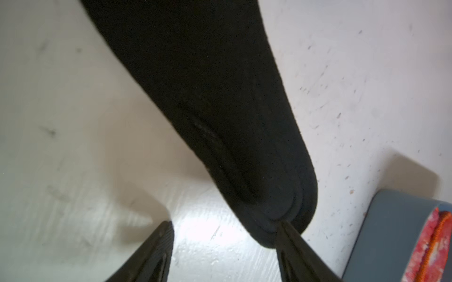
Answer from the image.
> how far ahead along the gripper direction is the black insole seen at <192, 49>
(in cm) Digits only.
3.2
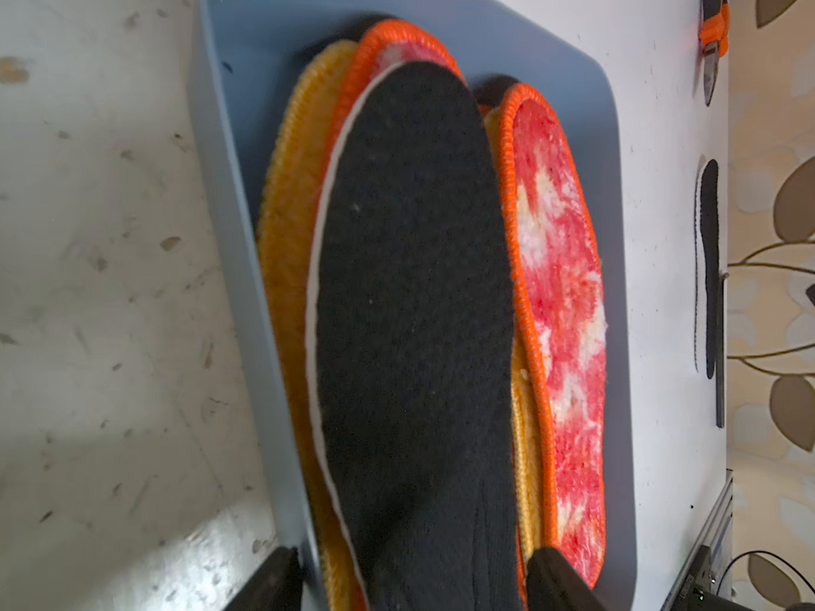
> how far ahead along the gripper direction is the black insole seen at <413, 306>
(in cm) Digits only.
2.8
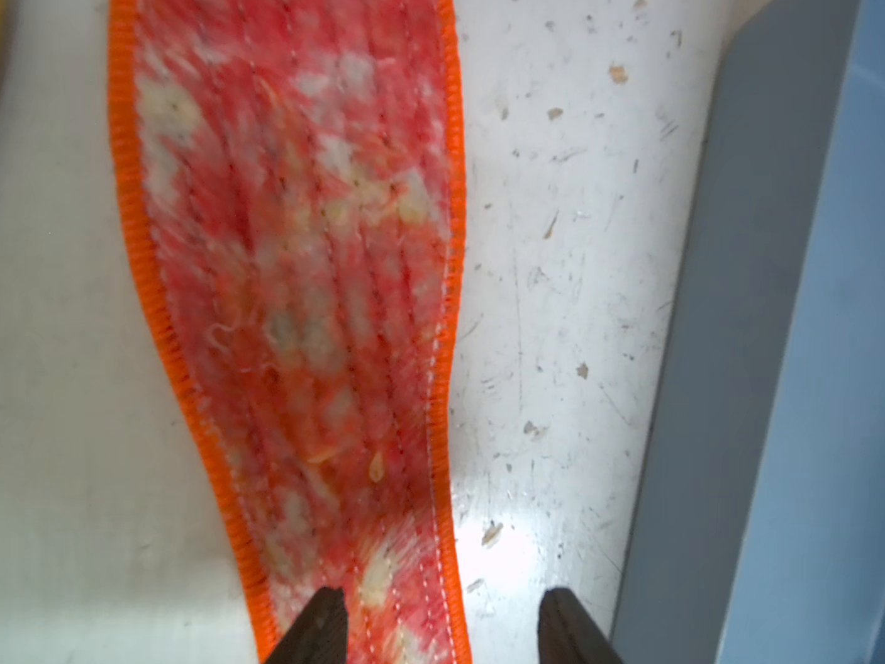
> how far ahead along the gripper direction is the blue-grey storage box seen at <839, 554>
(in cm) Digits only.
7.0
